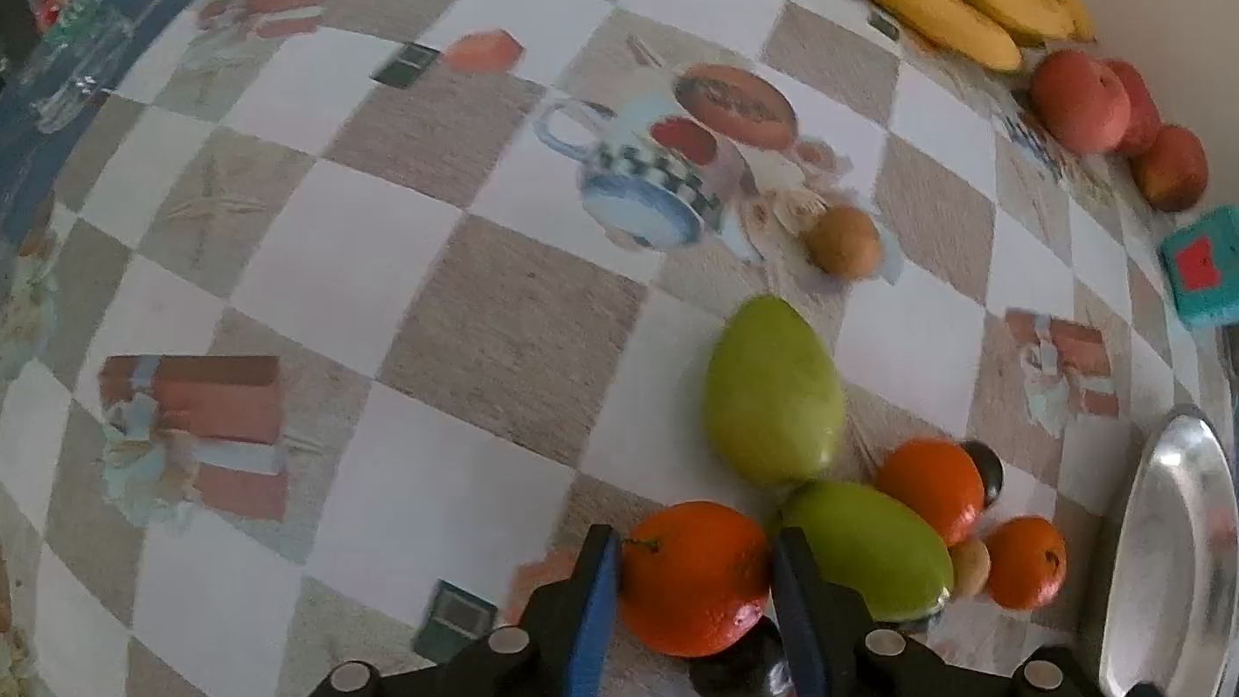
To reach the orange @ [697, 557], which way would the dark fruit @ [993, 463] need to slide across the image, right or left?
left

Check this for me: is the small brown fruit @ [843, 241] narrower than 5 centimetres? Yes or no?
yes

Which way in the image, up or down, should the robot move the small brown fruit @ [843, 241] to put it at the dark fruit @ [993, 463]?
down

Using the orange @ [697, 557] as the origin, is the small brown fruit @ [843, 241] up or down along the image's vertical axis?
up

